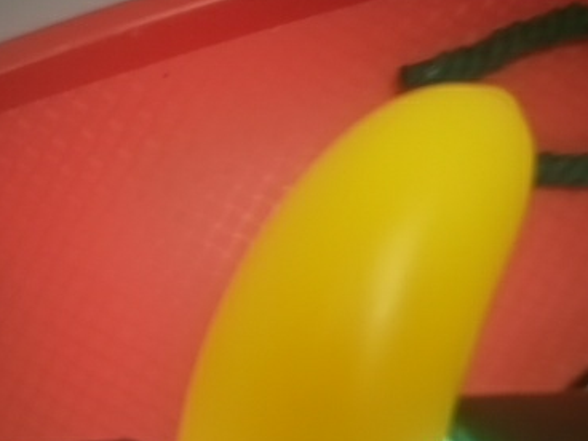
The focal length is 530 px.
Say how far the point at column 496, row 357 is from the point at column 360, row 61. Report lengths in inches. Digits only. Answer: 5
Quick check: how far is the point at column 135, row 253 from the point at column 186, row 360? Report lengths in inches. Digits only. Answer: 2
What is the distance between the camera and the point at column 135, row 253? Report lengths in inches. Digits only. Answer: 8
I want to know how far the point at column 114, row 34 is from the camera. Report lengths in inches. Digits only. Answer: 8
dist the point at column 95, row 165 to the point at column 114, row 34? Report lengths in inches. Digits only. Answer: 2
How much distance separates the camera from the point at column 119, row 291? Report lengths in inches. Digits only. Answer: 8
